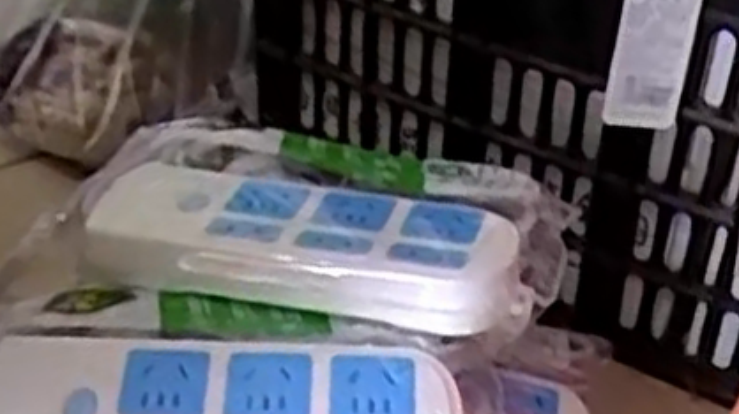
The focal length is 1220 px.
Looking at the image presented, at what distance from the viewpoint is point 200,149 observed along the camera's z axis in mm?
606

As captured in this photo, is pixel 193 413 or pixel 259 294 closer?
pixel 193 413

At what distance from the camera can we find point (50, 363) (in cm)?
49.0

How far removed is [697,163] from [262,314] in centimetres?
29.2

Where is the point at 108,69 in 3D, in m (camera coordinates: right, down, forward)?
(-0.188, -0.099, 0.890)

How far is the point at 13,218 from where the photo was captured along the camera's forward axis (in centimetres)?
90.7

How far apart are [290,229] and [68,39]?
1.458 feet

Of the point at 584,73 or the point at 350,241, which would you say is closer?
the point at 350,241

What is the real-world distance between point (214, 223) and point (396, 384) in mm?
115

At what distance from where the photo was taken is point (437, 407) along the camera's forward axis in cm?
48.0

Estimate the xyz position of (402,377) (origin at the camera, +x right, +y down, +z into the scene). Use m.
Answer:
(0.013, 0.070, 0.501)

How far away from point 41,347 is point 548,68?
334 millimetres

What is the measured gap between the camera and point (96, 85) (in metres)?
0.895

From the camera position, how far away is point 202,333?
513mm

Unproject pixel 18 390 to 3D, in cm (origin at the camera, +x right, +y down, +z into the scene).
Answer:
(-13.8, 7.2, 48.0)

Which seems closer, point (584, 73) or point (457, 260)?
point (457, 260)

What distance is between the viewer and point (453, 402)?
19.12 inches

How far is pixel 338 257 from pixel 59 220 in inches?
5.27

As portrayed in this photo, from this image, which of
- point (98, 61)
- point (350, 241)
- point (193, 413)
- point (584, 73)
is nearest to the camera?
point (193, 413)

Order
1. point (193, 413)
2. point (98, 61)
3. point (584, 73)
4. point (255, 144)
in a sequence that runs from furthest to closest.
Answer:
point (98, 61), point (584, 73), point (255, 144), point (193, 413)

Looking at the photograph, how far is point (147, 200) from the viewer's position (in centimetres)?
55.5

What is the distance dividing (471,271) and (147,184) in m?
0.165

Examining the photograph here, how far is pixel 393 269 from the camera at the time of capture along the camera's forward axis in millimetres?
515
